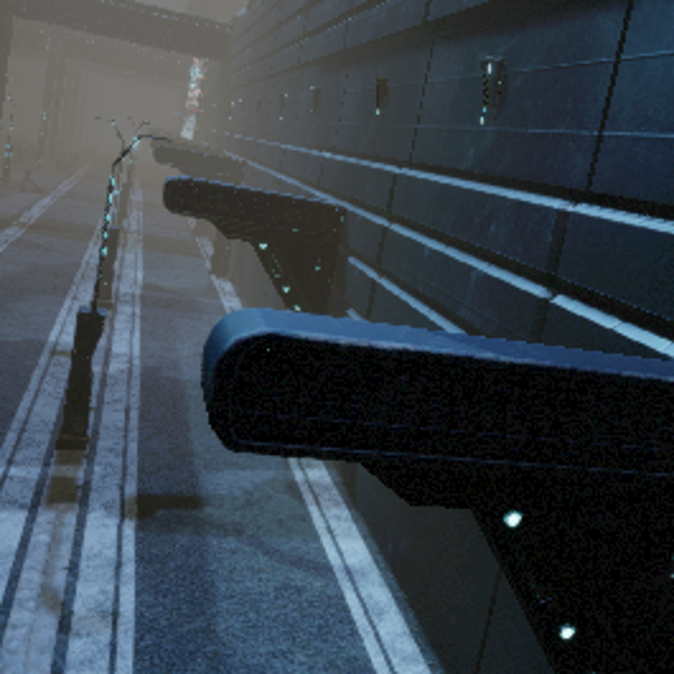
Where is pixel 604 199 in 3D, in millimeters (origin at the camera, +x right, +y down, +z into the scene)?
(2790, -1441, 8186)

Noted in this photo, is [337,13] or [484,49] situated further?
[337,13]

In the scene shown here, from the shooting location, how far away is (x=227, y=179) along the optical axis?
110 ft

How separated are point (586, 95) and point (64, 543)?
901 centimetres

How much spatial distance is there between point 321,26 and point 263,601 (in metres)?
16.1

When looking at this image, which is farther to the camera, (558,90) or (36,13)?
(36,13)

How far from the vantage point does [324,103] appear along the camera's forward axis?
2119 cm

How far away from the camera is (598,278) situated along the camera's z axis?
7371 mm

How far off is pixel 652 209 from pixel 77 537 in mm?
9013

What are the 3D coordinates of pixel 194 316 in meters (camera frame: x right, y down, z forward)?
(-4.48, -0.74, 26.69)

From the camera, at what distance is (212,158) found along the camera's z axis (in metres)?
33.3

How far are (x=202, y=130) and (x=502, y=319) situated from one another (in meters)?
55.4

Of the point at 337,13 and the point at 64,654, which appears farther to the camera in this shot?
the point at 337,13

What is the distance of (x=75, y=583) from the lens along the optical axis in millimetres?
10910

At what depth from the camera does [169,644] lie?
9919 mm

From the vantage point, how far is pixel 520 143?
9.75 meters

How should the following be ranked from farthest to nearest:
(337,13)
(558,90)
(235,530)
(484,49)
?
(337,13) > (235,530) > (484,49) > (558,90)

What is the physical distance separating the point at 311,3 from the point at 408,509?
17.4 metres

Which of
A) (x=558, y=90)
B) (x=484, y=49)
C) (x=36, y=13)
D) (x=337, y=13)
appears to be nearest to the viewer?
(x=558, y=90)

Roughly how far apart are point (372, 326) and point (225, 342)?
979mm

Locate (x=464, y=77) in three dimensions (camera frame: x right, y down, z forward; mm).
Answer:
(1920, -3880, 11795)

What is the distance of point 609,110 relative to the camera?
7.89 meters

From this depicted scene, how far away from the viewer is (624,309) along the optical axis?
7.04 meters
